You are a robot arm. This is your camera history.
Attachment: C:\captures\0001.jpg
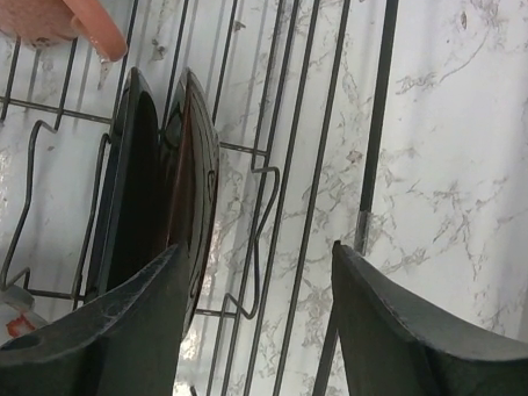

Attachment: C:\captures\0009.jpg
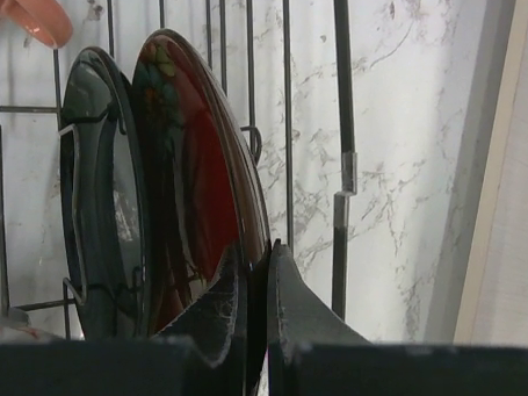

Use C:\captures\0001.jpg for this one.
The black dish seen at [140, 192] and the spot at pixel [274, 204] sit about 6.5 inches from each other.
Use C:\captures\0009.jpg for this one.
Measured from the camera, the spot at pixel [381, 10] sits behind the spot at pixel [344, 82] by 6.0 inches.
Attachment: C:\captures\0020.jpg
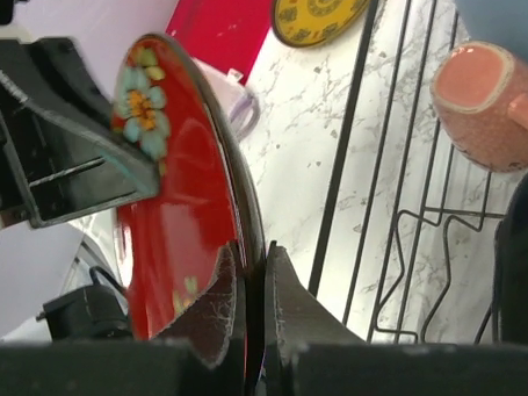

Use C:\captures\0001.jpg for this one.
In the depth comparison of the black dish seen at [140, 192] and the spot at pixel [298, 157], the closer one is the black dish seen at [140, 192].
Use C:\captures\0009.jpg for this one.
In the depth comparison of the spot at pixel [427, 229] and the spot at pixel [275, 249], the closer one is the spot at pixel [275, 249].
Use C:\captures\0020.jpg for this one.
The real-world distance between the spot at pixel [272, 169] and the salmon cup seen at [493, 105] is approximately 11.1 inches.
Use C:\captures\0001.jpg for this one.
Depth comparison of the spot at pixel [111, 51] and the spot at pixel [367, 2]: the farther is the spot at pixel [367, 2].
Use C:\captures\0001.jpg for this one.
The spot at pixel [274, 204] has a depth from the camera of 12.9 inches.
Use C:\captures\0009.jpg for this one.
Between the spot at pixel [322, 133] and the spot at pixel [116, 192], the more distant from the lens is the spot at pixel [322, 133].
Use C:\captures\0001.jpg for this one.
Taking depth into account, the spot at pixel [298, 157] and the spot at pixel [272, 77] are 2.4 inches apart.
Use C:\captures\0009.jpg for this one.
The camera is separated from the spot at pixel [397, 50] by 15.5 inches.
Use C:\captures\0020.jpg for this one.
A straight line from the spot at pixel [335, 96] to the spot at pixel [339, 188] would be 4.0 inches long.
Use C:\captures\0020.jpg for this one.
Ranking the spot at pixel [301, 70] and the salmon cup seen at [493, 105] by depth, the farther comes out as the spot at pixel [301, 70].
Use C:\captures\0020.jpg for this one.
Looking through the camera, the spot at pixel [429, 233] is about 14.5 inches away.
